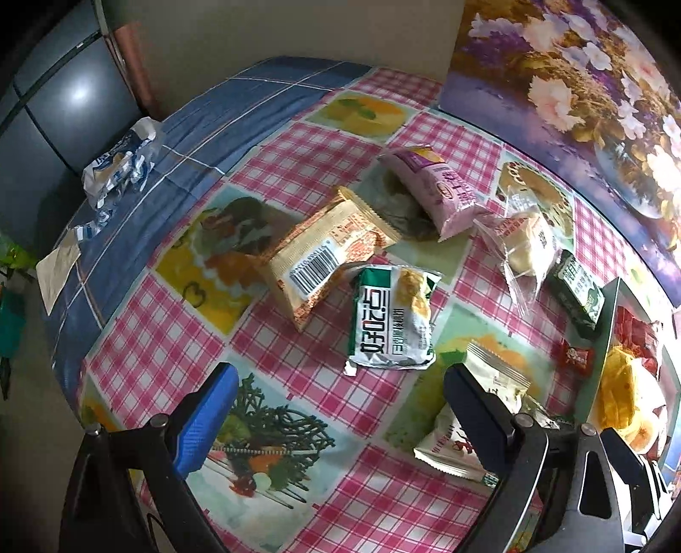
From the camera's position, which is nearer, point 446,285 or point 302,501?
point 302,501

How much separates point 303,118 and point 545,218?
323mm

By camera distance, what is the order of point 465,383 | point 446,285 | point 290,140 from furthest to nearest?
point 290,140, point 446,285, point 465,383

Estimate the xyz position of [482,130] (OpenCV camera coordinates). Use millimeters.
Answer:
(201, -211, 292)

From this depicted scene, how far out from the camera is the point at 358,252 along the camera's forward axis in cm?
18.7

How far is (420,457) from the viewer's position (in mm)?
128

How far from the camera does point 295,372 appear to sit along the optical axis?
0.171 meters

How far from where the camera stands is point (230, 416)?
15.7cm

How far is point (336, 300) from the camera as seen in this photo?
193 mm

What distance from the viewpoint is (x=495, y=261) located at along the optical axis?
0.203 m

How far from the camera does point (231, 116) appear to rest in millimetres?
322

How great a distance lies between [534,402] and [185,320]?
0.290m

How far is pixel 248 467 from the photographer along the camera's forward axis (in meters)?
0.139

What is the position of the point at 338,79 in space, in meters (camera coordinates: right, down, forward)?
(-0.003, -0.344, 0.360)

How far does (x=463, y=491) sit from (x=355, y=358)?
0.445 ft

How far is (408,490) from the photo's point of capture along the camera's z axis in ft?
0.429

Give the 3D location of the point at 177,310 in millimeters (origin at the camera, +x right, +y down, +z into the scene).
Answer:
(-141, 27, 193)

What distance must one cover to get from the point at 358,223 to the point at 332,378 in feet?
0.356

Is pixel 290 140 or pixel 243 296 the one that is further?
pixel 290 140

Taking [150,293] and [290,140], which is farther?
[290,140]

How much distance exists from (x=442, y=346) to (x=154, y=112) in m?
1.549

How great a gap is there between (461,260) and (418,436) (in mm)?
143

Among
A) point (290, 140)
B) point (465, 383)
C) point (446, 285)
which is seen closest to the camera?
point (465, 383)
